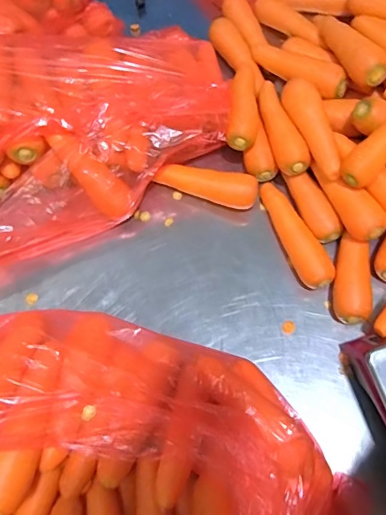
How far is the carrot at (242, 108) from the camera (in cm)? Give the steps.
Endpoints: (247, 66), (240, 152)
Real span ≈ 13.7 cm
Span in pixels = √((247 − 240)² + (152 − 66)²) = 86 px
Focal length ≈ 440 px
Depth = focal length × real span / span in pixels = 440 × 13.7 / 86 = 70.1 cm
